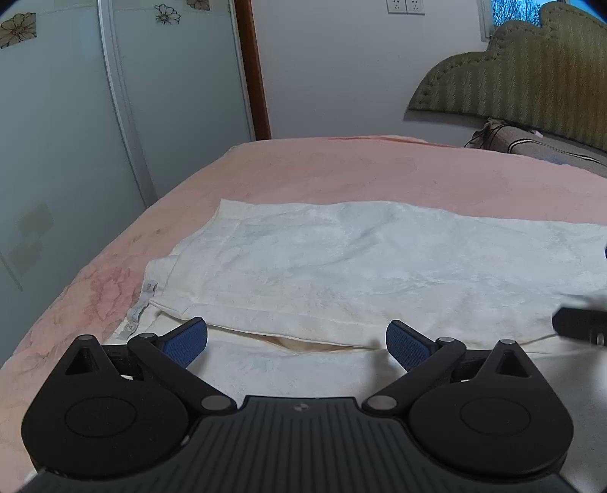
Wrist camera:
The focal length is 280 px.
Distance of pixel (513, 363) from the lens?
1. 5.5 inches
2. 2.8 inches
3. 1.5 inches
-> 2.
Is pixel (323, 59) further back in the scene than pixel (335, 410)?
1. No
2. Yes
-> 2.
Estimate the camera's range to pixel (196, 293).
1. 2.1 inches
2. 8.5 inches
3. 4.2 inches
4. 1.0 inches
-> 2.
Roughly how far is pixel (323, 59) from pixel (196, 293) in the actual scene?
1. 27.8 inches
2. 52.5 inches
3. 14.8 inches
-> 2.
Along the viewing direction, how far away is pixel (304, 250)?
1. 4.8 inches
2. 6.8 inches
3. 9.5 inches
-> 3.
I'm trying to tell which is farther from the camera, pixel (394, 88) or pixel (298, 249).
1. pixel (394, 88)
2. pixel (298, 249)
-> 1.
How far from pixel (513, 363) is pixel (394, 88)?
1. 207.0 inches
2. 83.9 inches
3. 53.4 inches
4. 131.8 inches
-> 3.
